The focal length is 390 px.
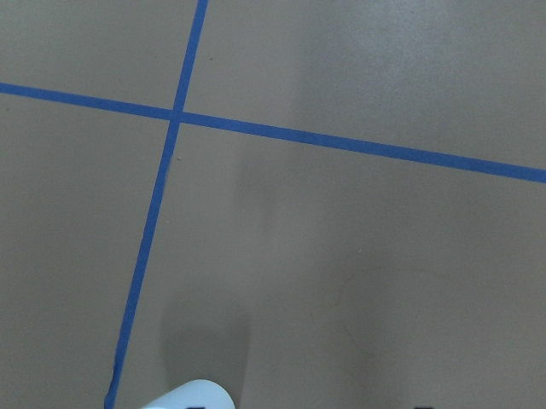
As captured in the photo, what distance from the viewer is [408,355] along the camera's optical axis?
30.5cm

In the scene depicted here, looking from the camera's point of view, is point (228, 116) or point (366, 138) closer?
point (366, 138)

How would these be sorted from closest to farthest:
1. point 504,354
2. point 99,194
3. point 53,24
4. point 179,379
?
point 504,354, point 179,379, point 99,194, point 53,24

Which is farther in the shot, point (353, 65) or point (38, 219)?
point (38, 219)

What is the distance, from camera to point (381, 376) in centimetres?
30.6

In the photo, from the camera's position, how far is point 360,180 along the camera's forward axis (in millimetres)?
323

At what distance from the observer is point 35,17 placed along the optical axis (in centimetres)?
38.9

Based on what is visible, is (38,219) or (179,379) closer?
(179,379)

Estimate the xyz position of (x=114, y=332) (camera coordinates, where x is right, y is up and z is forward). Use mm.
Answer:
(-139, -114, 345)

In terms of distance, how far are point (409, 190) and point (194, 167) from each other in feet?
0.603

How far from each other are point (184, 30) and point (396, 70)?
0.193 meters

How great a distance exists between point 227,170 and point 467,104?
204 mm

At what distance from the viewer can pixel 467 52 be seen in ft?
1.046

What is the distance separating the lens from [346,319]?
0.315 m

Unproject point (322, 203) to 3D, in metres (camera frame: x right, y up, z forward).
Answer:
(0.041, 0.000, 0.327)

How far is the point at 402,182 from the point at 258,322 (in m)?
0.164

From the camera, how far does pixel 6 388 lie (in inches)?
14.03

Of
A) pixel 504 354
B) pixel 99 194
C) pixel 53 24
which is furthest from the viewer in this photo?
pixel 53 24

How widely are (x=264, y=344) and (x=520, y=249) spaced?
0.213m

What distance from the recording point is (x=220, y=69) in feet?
1.156

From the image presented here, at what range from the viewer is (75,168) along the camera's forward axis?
1.201ft

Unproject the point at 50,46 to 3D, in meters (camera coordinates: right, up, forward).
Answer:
(-0.217, 0.153, 0.383)

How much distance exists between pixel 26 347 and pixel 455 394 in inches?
14.50
